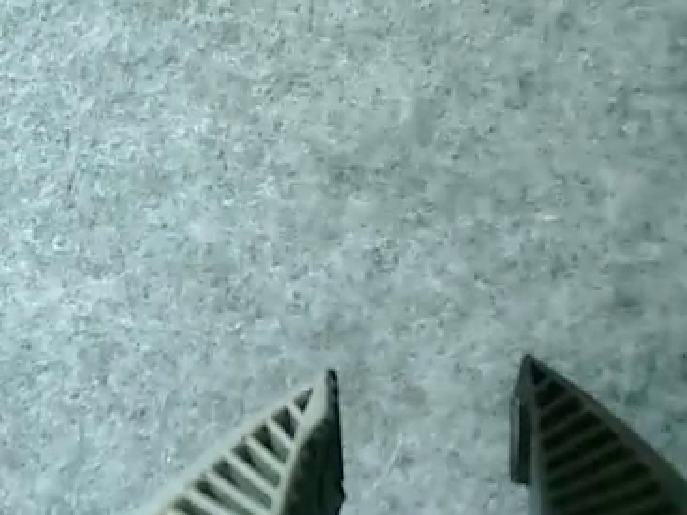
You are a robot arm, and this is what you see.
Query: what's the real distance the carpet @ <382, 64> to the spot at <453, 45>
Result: 1.5cm.
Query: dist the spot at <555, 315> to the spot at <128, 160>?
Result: 10.2cm.
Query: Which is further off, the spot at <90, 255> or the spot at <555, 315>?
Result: The spot at <90, 255>.
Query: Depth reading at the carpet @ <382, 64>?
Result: 17.0cm.
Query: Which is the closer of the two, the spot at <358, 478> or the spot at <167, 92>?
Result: The spot at <358, 478>.
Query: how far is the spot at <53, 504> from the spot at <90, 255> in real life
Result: 5.3cm.
